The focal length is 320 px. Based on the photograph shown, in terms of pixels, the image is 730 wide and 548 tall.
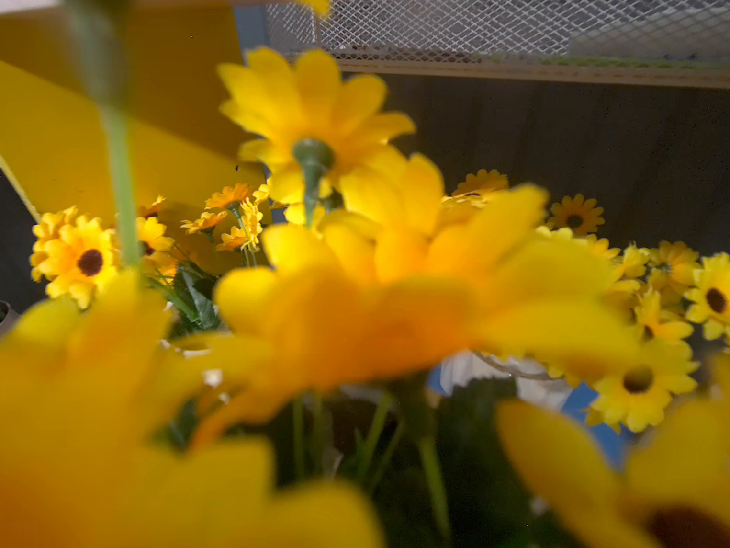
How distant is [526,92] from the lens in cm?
34.6

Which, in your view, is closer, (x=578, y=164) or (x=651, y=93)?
(x=651, y=93)

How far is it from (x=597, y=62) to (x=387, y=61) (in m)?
0.156

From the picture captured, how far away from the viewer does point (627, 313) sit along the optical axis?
0.163 metres

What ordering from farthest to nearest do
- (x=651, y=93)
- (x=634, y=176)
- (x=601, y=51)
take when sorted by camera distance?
1. (x=634, y=176)
2. (x=651, y=93)
3. (x=601, y=51)

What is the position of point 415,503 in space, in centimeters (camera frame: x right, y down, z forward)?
(0.9, 4.1, 6.3)

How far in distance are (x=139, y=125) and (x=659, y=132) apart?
454 mm

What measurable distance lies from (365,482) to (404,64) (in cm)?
29.9

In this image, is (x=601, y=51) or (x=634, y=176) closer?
(x=601, y=51)

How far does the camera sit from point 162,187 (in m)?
0.250

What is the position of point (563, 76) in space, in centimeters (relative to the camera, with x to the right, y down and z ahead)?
(14.2, -13.3, 24.0)

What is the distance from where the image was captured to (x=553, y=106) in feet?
1.126

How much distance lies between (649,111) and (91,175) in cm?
47.0

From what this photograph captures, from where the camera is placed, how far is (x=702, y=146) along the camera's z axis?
12.38 inches

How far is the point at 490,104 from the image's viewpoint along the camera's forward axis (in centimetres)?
36.6

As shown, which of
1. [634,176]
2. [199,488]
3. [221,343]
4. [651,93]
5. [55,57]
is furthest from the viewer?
[634,176]

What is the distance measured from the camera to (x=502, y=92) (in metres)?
0.355

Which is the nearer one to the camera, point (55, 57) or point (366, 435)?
point (366, 435)

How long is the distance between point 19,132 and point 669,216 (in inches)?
21.39

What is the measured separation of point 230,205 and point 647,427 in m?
0.257

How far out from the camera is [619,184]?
1.169ft

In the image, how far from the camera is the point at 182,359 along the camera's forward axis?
0.060 metres

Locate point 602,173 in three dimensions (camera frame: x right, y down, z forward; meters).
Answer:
(0.250, -0.100, 0.357)
